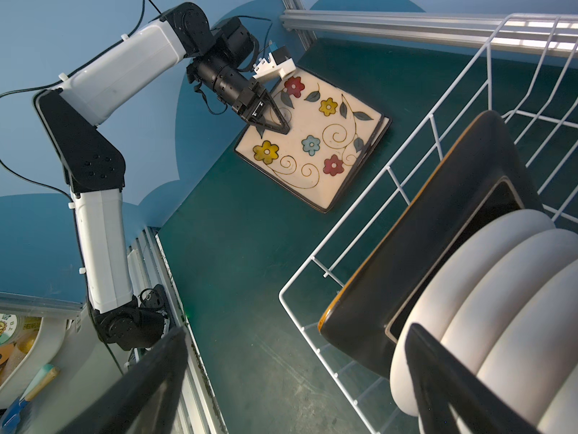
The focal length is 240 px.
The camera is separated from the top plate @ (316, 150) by 45.5 cm.
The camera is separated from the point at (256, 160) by 47.5 cm.
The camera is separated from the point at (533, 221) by 17.5 cm.
